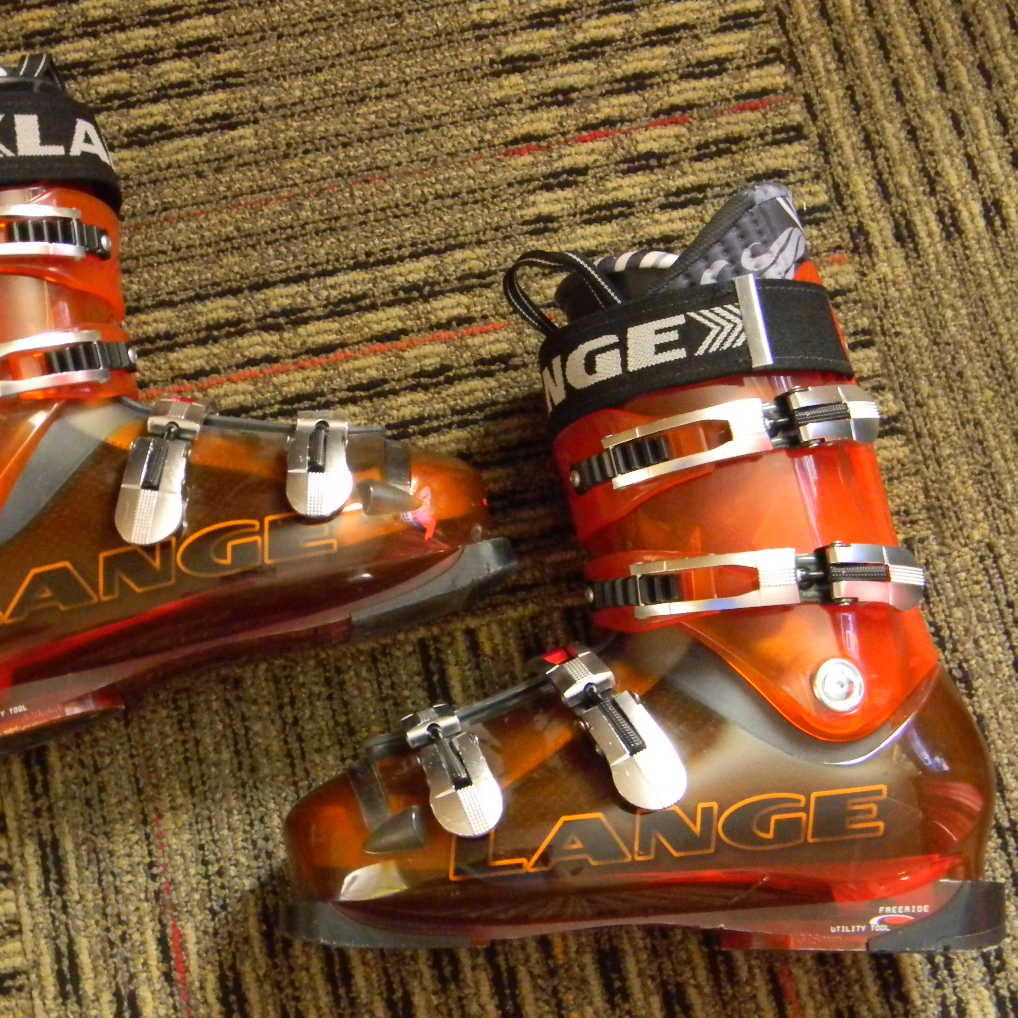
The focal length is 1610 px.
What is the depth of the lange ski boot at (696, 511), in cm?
76.3
